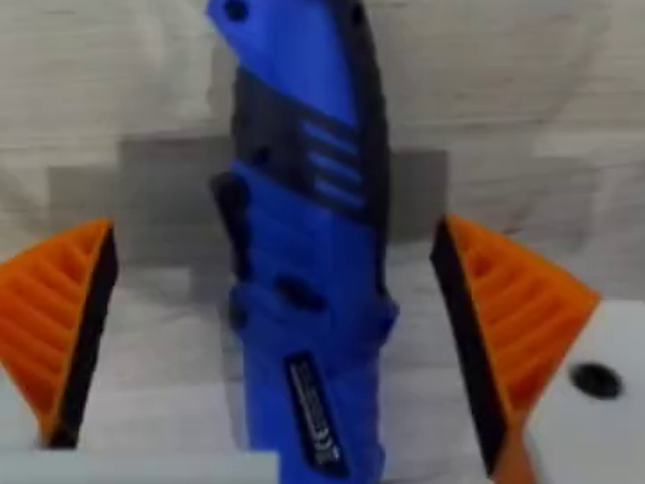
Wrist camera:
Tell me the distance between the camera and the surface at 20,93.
0.204m
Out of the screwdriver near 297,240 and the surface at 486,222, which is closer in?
The screwdriver near 297,240
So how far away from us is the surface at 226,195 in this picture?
0.200m
